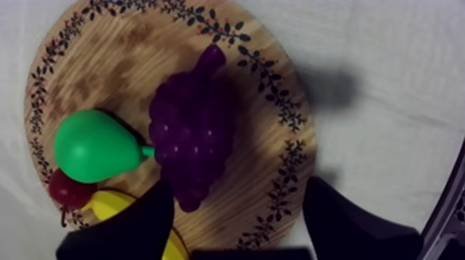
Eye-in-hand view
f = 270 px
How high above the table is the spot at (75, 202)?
1.5 inches.
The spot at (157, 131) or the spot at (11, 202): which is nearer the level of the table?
The spot at (11, 202).
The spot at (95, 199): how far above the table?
1.0 inches.
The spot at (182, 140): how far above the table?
2.2 inches.
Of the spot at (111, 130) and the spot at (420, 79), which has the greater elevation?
The spot at (111, 130).
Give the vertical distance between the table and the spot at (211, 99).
1.9 inches.
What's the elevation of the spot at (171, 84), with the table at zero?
1.7 inches.
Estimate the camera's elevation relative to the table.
8.9 inches.
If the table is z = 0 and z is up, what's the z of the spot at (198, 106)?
2.1 inches.
